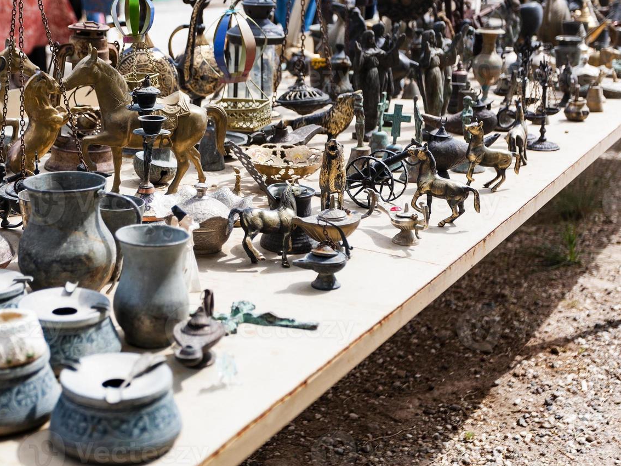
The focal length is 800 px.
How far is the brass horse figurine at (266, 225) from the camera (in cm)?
237.7
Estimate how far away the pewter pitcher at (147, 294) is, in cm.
177.2
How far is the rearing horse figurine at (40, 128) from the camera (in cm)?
270.7
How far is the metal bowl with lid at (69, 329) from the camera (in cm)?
164.8
